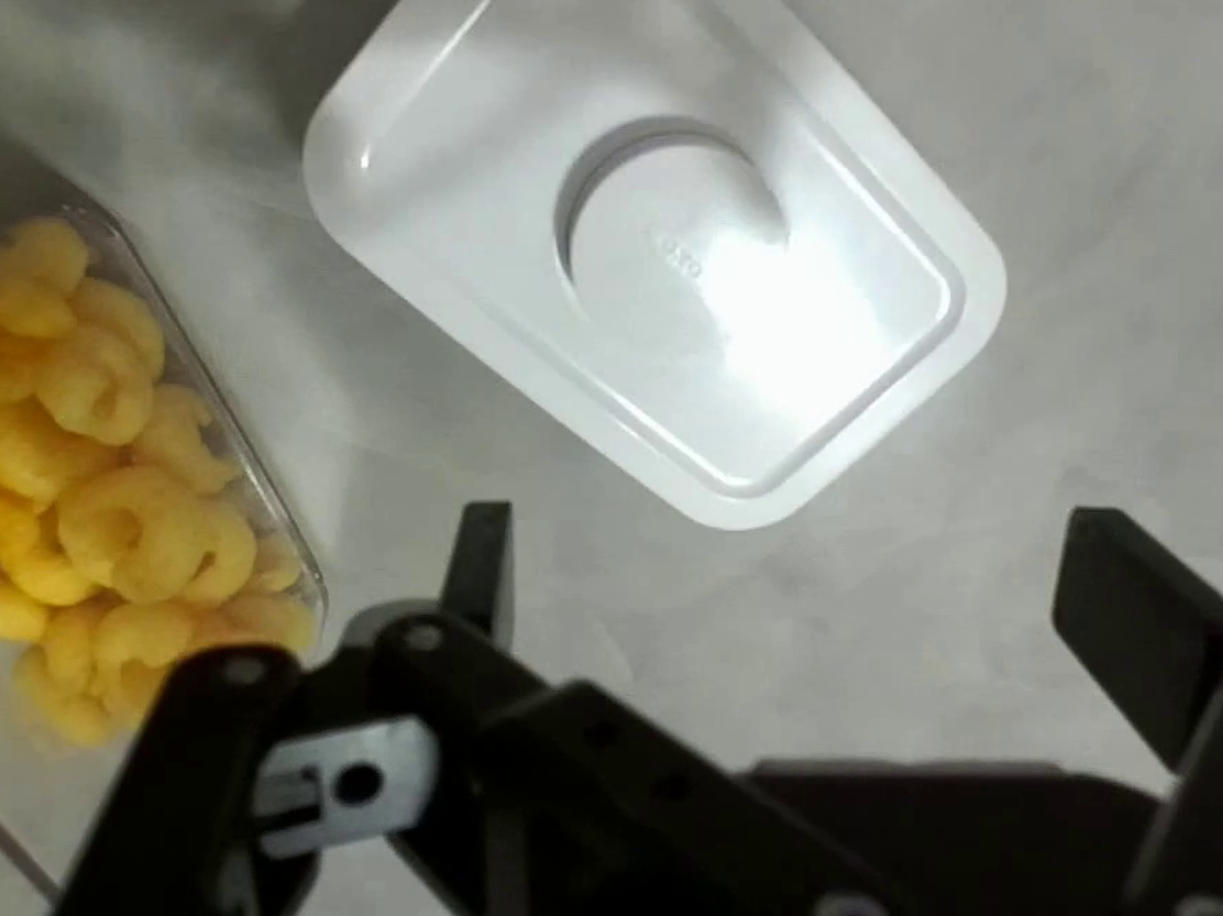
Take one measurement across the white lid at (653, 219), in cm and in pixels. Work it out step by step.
Real size: about 12.3 cm
Edges: (517, 387), (806, 31)
Apparent size = sqrt((806 - 517)^2 + (387 - 31)^2) = 459 px
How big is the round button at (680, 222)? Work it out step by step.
Real size: about 5.9 cm
Edges: (612, 329), (730, 146)
Apparent size = sqrt((730 - 612)^2 + (329 - 146)^2) = 218 px
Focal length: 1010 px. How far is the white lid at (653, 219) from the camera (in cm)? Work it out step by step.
Distance = focal length * real size / apparent size = 1010 * 12.3 / 459 = 27.1 cm
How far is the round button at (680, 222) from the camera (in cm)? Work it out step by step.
Distance = focal length * real size / apparent size = 1010 * 5.9 / 218 = 27.3 cm
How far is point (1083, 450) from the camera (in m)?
0.320
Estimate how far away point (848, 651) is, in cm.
35.4
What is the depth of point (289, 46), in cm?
24.5
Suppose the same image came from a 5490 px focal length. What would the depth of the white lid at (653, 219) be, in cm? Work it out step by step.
Distance = focal length * real size / apparent size = 5490 * 12.3 / 459 = 147.1 cm
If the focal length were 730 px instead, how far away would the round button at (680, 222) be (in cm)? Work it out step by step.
Distance = focal length * real size / apparent size = 730 * 5.9 / 218 = 19.8 cm
